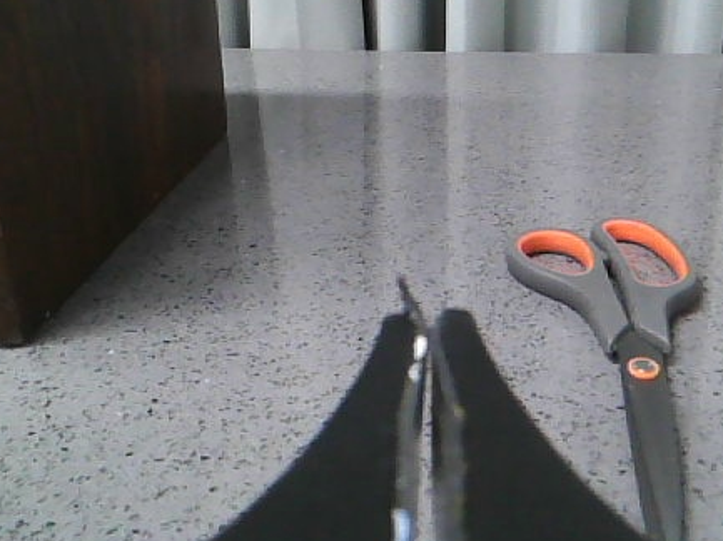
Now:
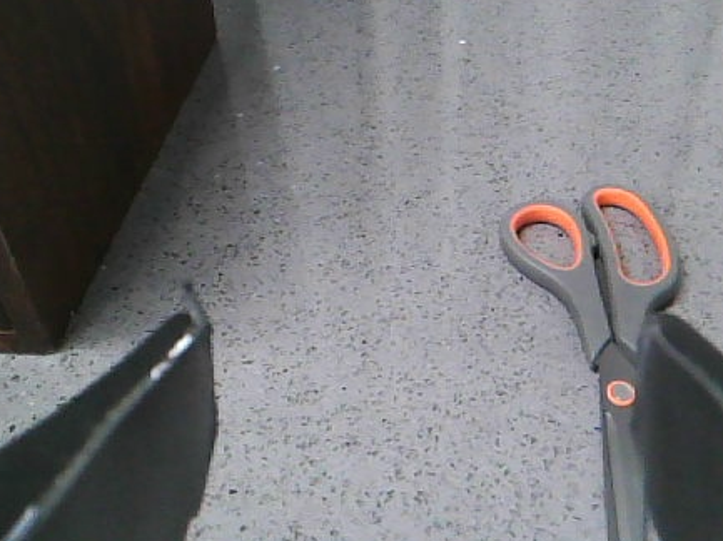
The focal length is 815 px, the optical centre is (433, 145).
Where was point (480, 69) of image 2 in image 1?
[483, 152]
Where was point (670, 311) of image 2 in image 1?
[692, 317]
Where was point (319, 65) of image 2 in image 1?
[325, 150]
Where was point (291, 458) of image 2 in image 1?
[274, 430]
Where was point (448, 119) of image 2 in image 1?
[452, 184]
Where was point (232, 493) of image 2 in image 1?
[204, 459]
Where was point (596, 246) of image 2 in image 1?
[609, 260]
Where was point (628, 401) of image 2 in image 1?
[653, 374]
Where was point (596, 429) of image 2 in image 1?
[619, 408]
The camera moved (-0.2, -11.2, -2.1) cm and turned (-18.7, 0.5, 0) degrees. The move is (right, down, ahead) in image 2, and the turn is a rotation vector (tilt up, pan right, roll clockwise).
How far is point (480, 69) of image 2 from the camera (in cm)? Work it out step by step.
Same point in image 1: (483, 152)
Lens distortion: small
With the camera's turn undone = (483, 152) rotated by (18.7, -0.5, 0) degrees = (478, -123)
Shift in y = -123 − 69 = -192 px
Pixels from centre = -123 − 145 = -268 px
Depth = (focal length × move down − pixels from centre × move ahead) ÷ shift = (815 × (-11.2) − (-268) × (-2.1)) ÷ (-192) = (-9128 − 562.8) ÷ (-192) = -9690.8 ÷ (-192) = 50.5 cm
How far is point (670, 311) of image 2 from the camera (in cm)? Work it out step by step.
Same point in image 1: (692, 317)
Lens distortion: small
With the camera's turn undone = (692, 317) rotated by (18.7, -0.5, 0) degrees = (680, 48)
Shift in y = 48 − 311 = -263 px
Pixels from centre = 48 − 145 = -97 px
Depth = (focal length × move down − pixels from centre × move ahead) ÷ shift = (815 × (-11.2) − (-97) × (-2.1)) ÷ (-263) = (-9128 − 203.7) ÷ (-263) = -9331.7 ÷ (-263) = 35.5 cm
